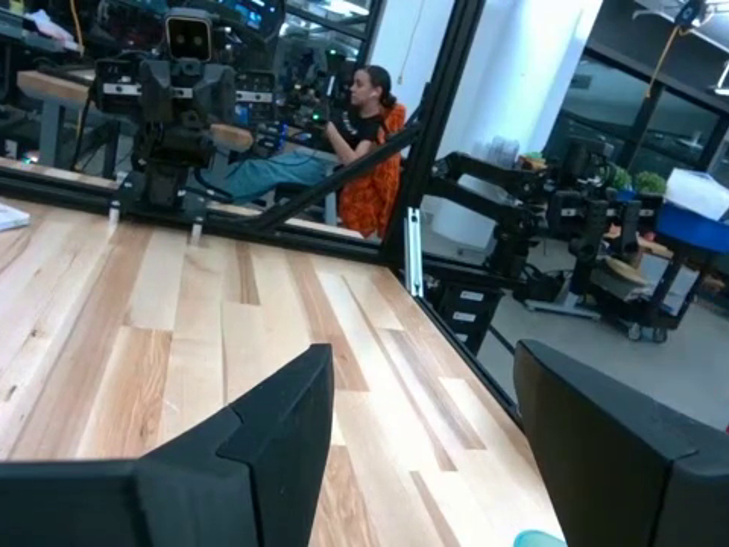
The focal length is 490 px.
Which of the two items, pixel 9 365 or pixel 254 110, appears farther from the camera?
pixel 254 110

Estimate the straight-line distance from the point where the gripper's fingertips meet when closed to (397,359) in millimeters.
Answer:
435

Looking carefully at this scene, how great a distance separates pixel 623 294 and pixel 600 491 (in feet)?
12.730

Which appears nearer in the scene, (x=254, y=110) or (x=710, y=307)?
(x=254, y=110)

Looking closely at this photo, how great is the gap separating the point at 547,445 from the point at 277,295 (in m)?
0.533

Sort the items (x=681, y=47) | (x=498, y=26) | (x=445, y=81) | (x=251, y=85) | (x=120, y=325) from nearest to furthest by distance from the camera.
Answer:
(x=120, y=325)
(x=251, y=85)
(x=445, y=81)
(x=498, y=26)
(x=681, y=47)

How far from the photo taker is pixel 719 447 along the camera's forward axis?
0.059 metres

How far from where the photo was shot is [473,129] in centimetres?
369.6

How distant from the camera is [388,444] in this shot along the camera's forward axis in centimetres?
39.3

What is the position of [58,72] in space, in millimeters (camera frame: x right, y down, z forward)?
(-1150, -756, 1873)

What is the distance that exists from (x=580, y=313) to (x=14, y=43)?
449.1 cm

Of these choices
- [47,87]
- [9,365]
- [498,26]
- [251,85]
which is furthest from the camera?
[498,26]

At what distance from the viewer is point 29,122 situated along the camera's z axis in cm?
259.8

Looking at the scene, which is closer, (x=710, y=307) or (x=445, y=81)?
(x=445, y=81)

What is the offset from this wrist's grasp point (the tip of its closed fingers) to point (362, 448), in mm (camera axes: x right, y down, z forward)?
(-15, 116, 271)

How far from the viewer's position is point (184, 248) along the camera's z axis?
661mm

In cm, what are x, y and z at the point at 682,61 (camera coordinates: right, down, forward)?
(284.2, -189.1, 428.4)

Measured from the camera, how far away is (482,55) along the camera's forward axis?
11.856 ft

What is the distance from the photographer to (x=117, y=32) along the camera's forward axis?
3.898 meters

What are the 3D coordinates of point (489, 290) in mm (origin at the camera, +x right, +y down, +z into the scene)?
(240, 34, 932)

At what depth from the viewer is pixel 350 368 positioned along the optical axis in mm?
490

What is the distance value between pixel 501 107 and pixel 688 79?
2.170 metres

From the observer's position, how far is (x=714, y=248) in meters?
3.167

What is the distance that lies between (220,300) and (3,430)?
0.262 meters

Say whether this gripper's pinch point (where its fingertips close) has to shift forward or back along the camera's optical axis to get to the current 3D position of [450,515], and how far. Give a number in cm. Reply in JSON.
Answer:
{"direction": "forward", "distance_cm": 22.9}

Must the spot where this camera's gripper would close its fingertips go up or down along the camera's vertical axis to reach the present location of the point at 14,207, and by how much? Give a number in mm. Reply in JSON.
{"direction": "up", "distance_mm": 103}

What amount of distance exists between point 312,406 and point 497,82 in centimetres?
385.9
